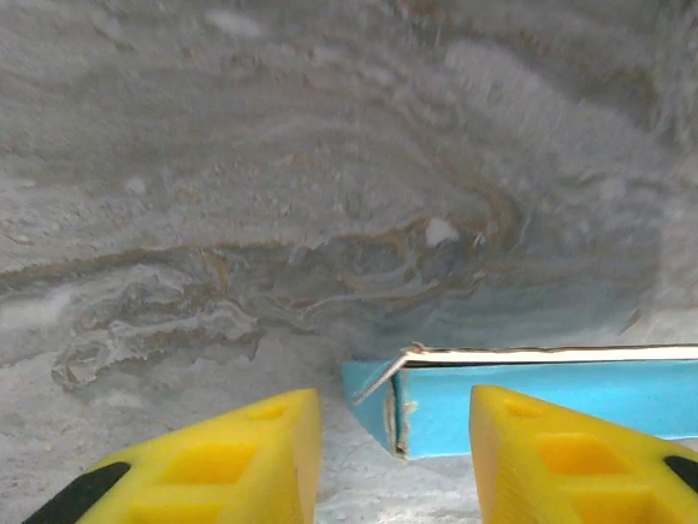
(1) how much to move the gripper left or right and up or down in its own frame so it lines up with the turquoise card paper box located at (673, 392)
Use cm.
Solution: right: 9.7 centimetres and down: 4.6 centimetres
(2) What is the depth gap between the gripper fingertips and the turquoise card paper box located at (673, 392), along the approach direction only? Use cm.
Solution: ~5.4 centimetres
